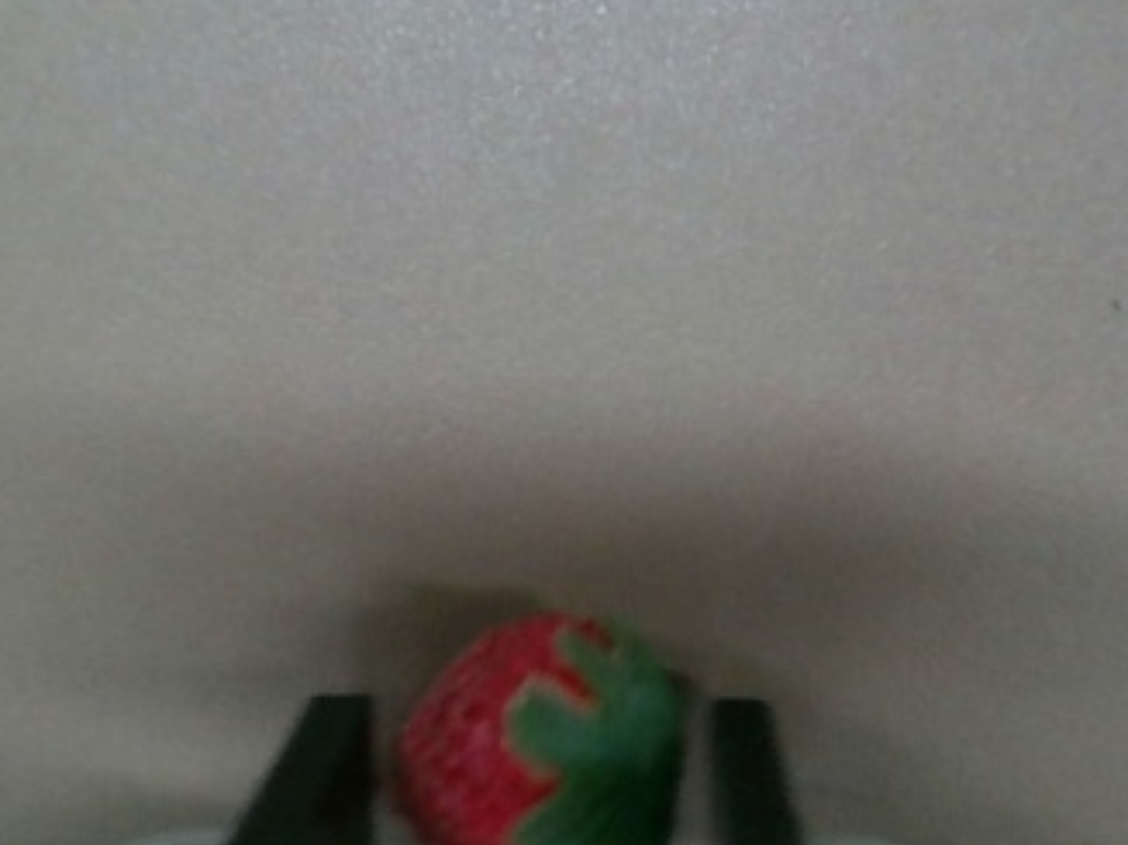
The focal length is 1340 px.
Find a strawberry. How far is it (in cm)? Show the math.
Location: (508, 774)
Edges: (394, 745), (682, 776)
Size in pixels = √((682 - 394)² + (776 - 745)²) = 290 px
True size ≈ 3.0 cm
Distance = focal length × true size / size in pixels = 1340 × 3.0 / 290 = 13.9 cm
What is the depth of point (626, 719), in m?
0.14
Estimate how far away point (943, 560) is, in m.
0.16
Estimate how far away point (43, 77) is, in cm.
15.7
